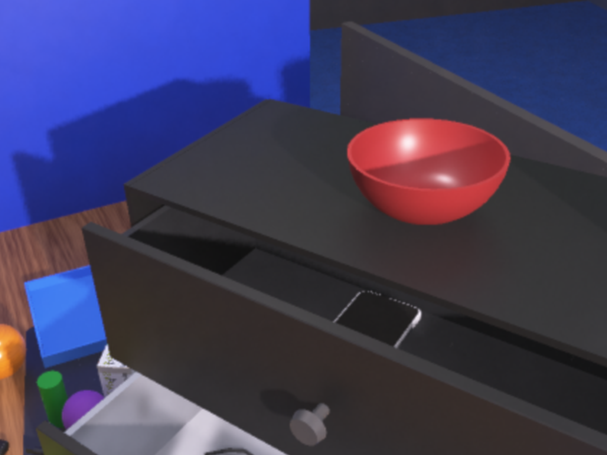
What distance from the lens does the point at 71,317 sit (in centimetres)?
101.0

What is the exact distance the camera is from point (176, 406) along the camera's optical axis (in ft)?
2.64

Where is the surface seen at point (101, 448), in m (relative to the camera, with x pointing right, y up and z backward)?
(-0.207, -0.227, -0.707)

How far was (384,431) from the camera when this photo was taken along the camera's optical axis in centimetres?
50.8

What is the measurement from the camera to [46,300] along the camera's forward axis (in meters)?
1.04

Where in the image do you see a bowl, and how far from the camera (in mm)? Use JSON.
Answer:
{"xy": [427, 166], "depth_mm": 640}

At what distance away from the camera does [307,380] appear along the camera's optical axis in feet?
1.74

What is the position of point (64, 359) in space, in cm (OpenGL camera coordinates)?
(-32.4, -17.8, -93.3)

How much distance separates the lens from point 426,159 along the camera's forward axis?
64.1 cm

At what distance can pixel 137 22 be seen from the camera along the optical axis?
1149 mm

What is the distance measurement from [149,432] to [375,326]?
280 mm

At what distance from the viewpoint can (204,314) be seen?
566mm
